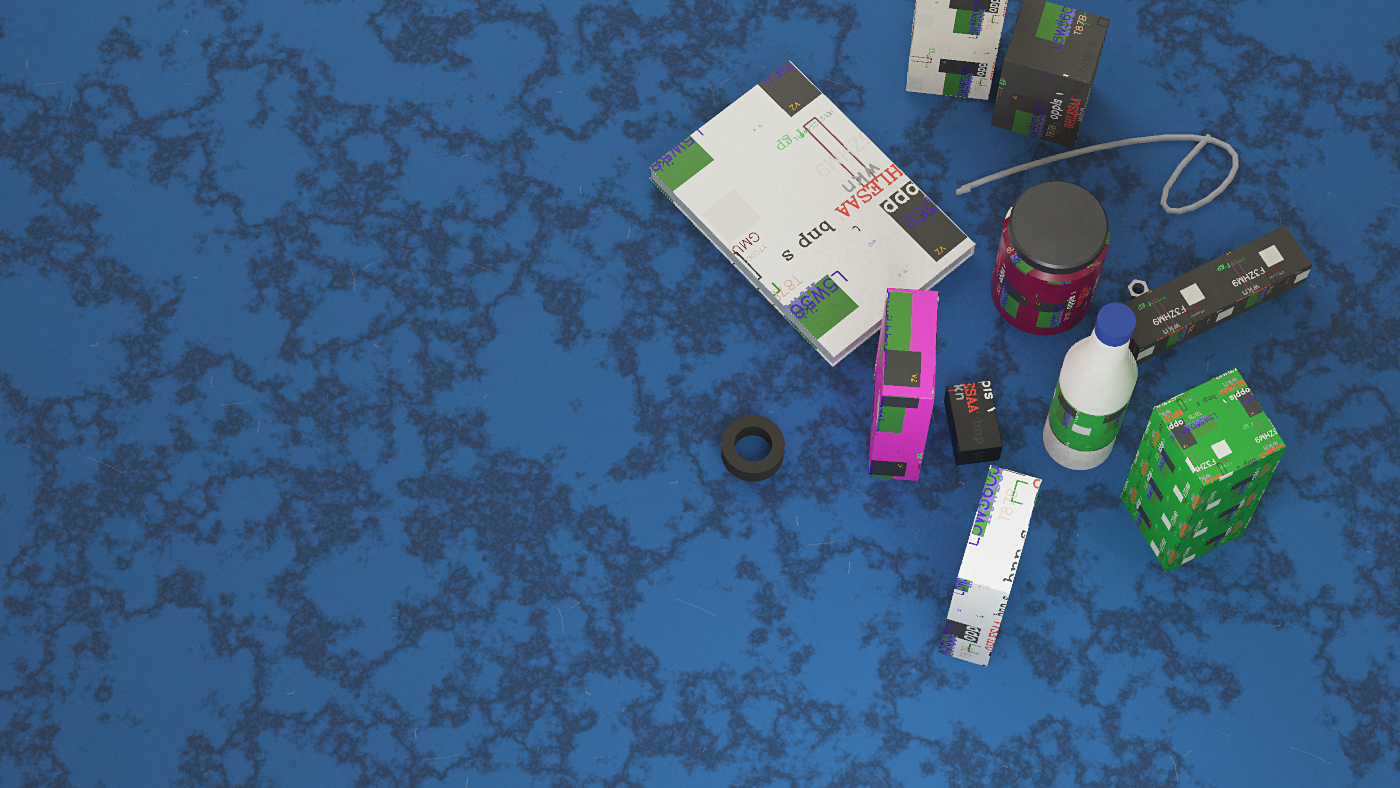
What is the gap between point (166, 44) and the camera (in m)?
2.609

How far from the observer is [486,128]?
2.577 m

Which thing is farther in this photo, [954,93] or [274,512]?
[954,93]

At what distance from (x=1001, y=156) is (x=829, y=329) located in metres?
0.239

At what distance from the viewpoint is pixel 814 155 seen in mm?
2546

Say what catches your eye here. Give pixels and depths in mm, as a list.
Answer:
- box (1049, 71): 2474 mm

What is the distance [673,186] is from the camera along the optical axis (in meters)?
2.532

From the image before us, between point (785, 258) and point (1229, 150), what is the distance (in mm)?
411

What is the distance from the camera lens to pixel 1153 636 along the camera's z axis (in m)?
2.389

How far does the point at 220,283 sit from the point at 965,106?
67.5cm

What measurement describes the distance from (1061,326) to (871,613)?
11.95 inches

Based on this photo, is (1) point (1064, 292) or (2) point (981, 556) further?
(1) point (1064, 292)

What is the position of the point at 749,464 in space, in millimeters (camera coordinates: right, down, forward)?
(41, 59, 2428)

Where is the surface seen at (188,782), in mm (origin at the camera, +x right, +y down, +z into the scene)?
(-410, 311, 2332)

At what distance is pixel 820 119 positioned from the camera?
2560 mm

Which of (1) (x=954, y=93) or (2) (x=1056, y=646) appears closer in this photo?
(2) (x=1056, y=646)

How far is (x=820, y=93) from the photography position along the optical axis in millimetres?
2571

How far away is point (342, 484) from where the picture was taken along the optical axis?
2437 millimetres
